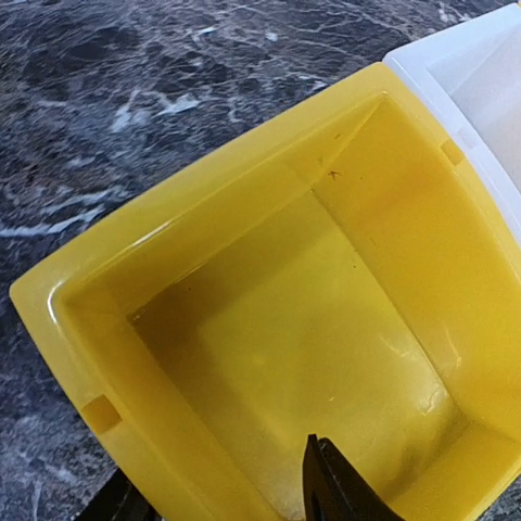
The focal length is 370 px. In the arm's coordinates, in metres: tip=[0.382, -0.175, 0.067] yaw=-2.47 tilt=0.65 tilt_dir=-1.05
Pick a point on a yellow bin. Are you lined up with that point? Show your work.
Yellow bin: at (327, 279)
Spot straight below the gripper: (219, 422)
Error right in the picture ≈ 0.048 m
Error up in the picture ≈ 0.059 m
Picture right, in the arm's axes = (cos(yaw), sin(yaw)) = (cos(-2.47), sin(-2.47)) = (-0.783, -0.622)
Picture up, in the arm's axes = (-sin(yaw), cos(yaw)) = (0.622, -0.783)
Move = error right × picture right + error up × picture up = 0.048 × (-0.783, -0.622) + 0.059 × (0.622, -0.783) = (-0.001, -0.076) m
New position = tip + move = (0.382, -0.175) + (-0.001, -0.076) = (0.381, -0.251) m
Distance to move = √((-0.001)² + (-0.076)²) = 0.076 m
Lined up (within 0.02 m)? 0.076 ≥ 0.02, so no
